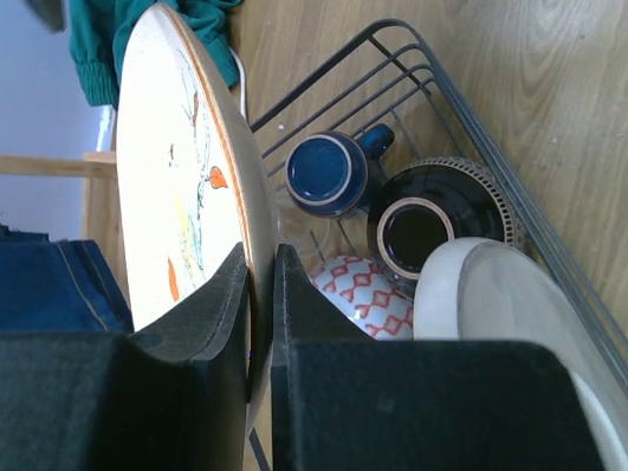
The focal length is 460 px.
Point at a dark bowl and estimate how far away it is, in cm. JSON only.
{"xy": [441, 200], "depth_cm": 29.3}
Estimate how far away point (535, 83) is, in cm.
33.5
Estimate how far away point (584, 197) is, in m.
0.316
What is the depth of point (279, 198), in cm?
47.2
